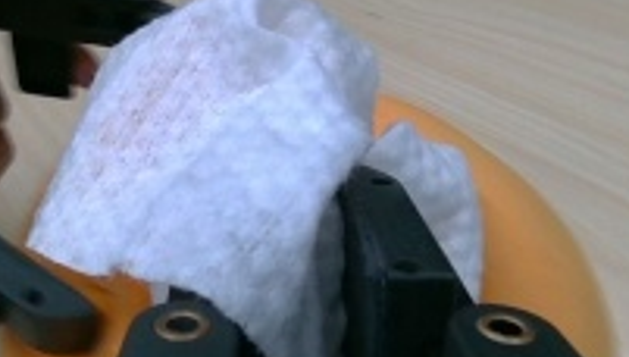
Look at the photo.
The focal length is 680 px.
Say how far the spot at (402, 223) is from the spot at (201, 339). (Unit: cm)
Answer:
2.9
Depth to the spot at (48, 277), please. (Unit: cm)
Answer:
12.9
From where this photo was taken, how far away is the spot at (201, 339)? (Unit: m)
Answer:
0.067
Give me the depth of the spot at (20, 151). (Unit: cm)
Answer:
34.4
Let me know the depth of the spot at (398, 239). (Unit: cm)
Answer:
8.0
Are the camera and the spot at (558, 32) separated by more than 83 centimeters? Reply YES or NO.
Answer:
NO
